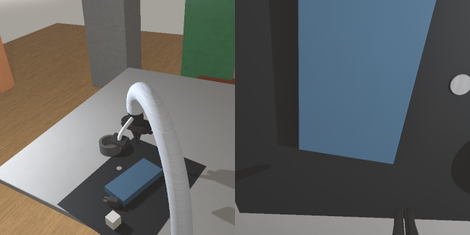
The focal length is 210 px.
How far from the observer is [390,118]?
0.659ft

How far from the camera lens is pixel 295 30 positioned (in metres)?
0.208

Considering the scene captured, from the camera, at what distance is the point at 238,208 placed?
33.8cm

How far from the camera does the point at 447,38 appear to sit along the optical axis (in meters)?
0.186

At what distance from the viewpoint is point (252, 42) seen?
220 mm

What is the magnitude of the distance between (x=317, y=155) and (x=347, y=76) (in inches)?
4.86

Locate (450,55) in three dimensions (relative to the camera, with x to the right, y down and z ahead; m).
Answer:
(0.096, -0.061, 0.192)

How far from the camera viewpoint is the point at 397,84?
185 mm

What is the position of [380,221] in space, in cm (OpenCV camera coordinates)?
(4.4, 15.8, 31.4)

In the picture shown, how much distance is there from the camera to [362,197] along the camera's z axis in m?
0.294

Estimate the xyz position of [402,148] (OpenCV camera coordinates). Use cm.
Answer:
(6.2, 3.7, 24.8)

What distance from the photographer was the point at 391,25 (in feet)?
0.540

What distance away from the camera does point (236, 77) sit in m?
0.240
